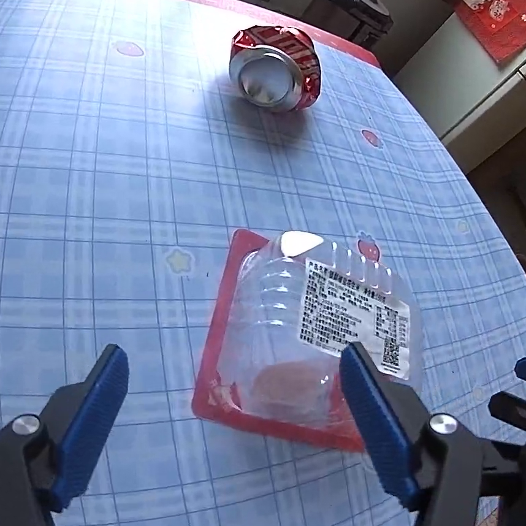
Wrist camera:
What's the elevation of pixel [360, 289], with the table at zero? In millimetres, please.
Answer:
46mm.
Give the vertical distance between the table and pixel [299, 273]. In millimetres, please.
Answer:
47mm.
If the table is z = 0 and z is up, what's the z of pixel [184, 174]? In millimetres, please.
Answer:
0mm.
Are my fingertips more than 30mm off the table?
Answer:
Yes.
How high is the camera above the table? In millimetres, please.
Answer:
193mm.
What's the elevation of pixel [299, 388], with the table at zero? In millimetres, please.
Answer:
38mm.
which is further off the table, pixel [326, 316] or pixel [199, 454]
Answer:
Pixel [326, 316].
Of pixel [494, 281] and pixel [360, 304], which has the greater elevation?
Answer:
Pixel [360, 304].
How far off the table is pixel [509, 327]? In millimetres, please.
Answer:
17mm.
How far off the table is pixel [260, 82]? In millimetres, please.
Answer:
28mm.
